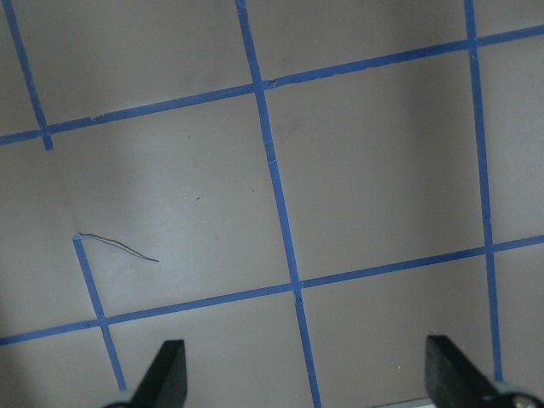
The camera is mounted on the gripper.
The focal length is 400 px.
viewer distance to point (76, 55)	42.8 cm
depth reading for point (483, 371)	51.7 cm
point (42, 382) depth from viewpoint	51.3 cm
